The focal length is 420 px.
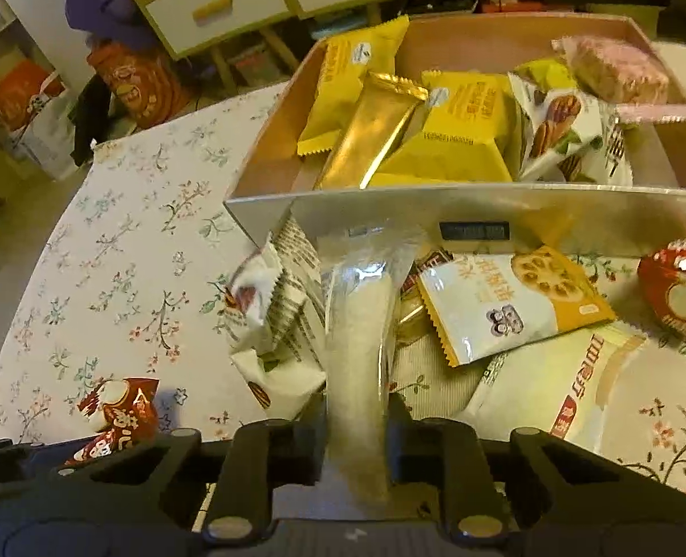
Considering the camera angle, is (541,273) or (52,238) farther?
(52,238)

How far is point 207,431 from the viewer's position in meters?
0.198

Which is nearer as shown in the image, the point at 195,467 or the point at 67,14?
the point at 195,467

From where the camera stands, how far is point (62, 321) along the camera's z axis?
303 millimetres

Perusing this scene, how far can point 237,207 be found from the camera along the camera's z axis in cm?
21.4

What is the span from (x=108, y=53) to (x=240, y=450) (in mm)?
1396

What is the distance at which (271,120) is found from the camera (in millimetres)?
251

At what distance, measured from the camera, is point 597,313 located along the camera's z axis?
144mm

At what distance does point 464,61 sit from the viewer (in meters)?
0.296

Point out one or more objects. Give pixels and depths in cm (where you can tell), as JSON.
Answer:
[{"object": "open snack box", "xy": [586, 213], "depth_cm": 15.6}, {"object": "long clear packet", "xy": [358, 327]}, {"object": "cream wafer packet", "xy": [546, 385], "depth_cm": 14.1}]

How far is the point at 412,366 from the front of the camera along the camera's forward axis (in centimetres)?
17.8

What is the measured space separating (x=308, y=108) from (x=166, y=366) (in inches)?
7.90

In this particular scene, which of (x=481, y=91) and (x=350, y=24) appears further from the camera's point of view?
(x=350, y=24)

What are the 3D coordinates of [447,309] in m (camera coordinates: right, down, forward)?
(0.038, 0.011, 0.151)

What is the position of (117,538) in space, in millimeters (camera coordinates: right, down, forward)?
(-33, 37, 46)

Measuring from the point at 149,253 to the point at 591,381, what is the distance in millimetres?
299

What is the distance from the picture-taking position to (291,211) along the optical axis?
20.6 cm

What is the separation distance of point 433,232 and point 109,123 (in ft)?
5.655
